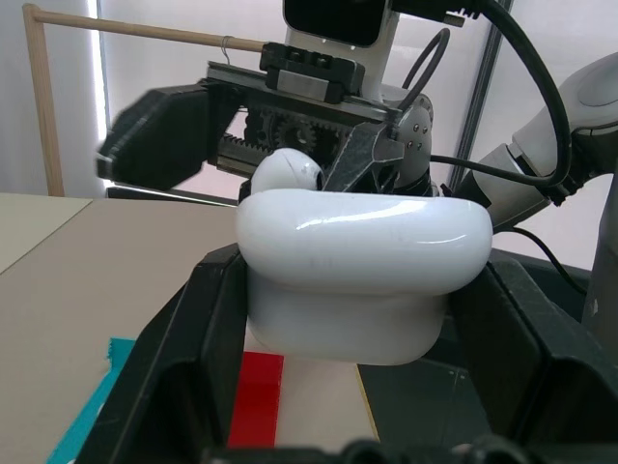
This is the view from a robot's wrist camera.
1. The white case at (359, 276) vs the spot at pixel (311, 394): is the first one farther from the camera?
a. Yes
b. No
b. No
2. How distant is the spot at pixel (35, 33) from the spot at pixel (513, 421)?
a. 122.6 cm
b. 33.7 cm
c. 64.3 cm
a. 122.6 cm
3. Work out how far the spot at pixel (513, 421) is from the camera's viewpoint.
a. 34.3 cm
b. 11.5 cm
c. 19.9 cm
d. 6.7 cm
d. 6.7 cm
